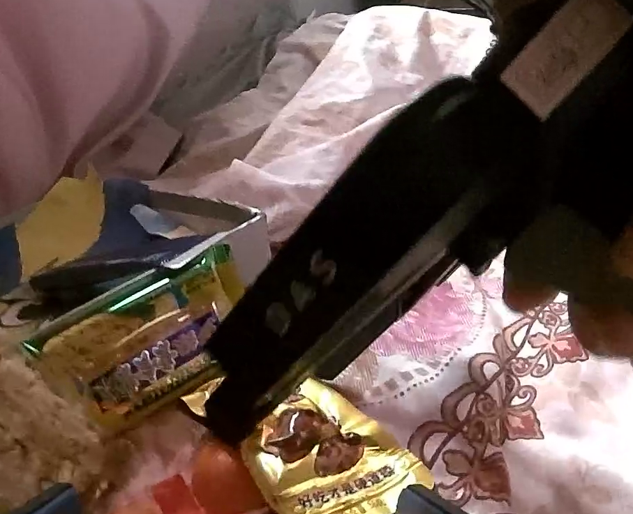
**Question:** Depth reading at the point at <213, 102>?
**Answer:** 699 mm.

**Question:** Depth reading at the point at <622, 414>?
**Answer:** 196 mm.

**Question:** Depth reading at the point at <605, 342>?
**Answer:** 112 mm.

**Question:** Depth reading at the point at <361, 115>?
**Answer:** 475 mm.

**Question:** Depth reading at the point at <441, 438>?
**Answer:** 186 mm.

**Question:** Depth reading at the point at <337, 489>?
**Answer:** 163 mm.

